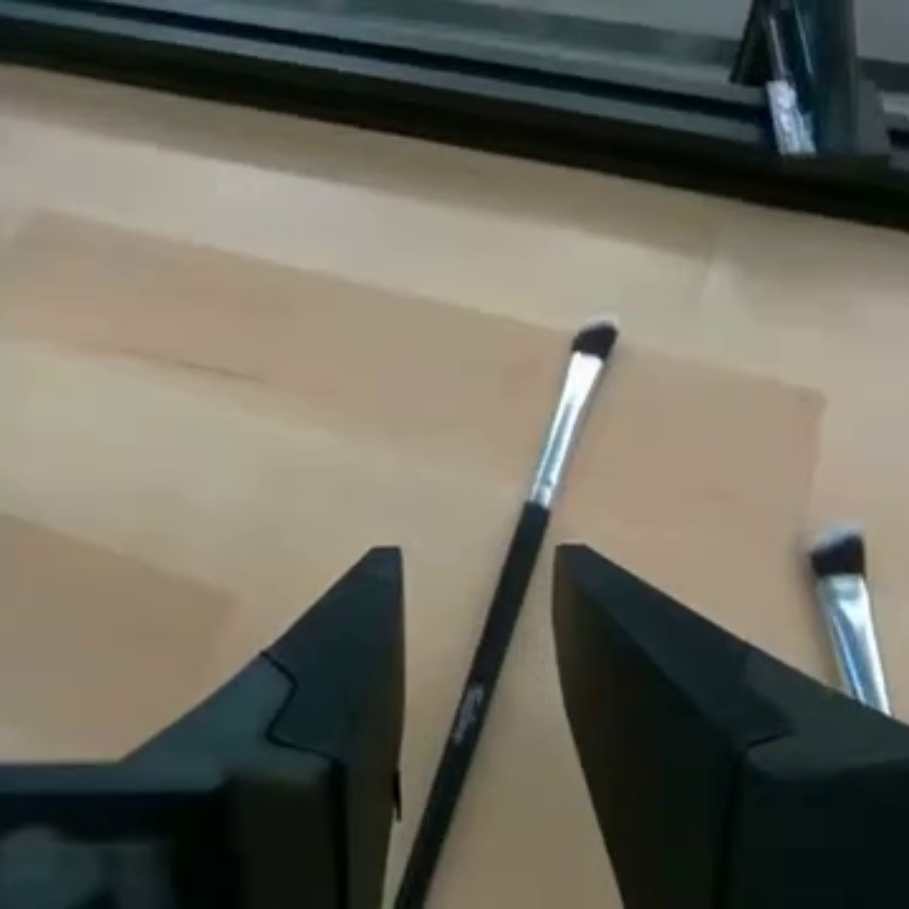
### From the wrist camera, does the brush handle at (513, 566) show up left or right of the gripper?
Right

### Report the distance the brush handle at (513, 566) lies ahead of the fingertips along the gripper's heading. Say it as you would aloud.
Sixty-four millimetres

